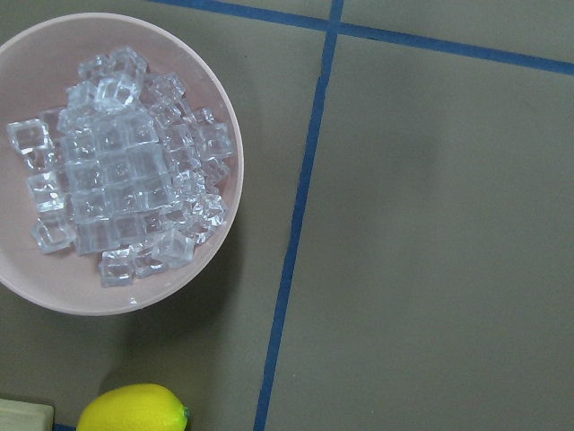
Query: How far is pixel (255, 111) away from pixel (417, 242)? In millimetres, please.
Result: Somewhere around 185 millimetres.
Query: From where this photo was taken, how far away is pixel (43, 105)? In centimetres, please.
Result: Approximately 32.6 centimetres.
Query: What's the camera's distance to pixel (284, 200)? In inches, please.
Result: It's about 14.6 inches away.
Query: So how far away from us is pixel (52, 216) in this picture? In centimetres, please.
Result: Pixel (52, 216) sits about 32.4 centimetres away.
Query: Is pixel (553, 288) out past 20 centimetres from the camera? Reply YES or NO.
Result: YES
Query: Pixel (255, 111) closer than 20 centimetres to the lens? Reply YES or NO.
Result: NO
